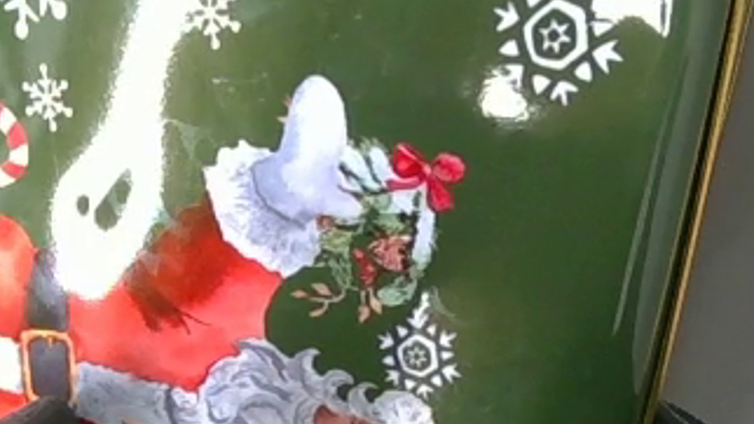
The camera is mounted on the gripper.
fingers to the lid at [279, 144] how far 46 mm
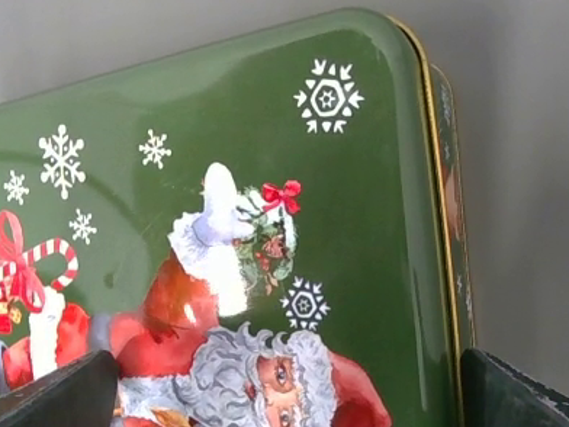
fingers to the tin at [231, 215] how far 40 mm
